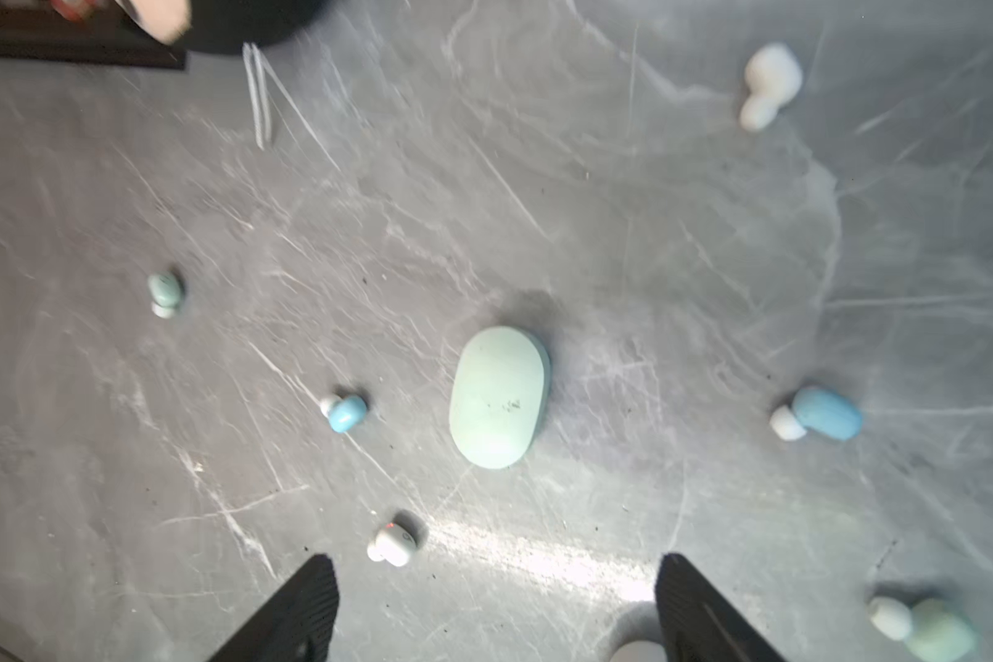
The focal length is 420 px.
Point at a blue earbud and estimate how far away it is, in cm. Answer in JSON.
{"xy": [345, 412], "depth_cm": 22.0}
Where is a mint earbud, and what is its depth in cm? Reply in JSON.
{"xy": [929, 631], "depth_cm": 14.7}
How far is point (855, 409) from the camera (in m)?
0.151
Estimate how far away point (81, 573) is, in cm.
32.0
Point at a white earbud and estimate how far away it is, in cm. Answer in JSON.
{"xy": [394, 543], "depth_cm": 21.3}
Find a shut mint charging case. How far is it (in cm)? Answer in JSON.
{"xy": [499, 397], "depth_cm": 17.7}
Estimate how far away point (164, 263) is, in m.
0.281
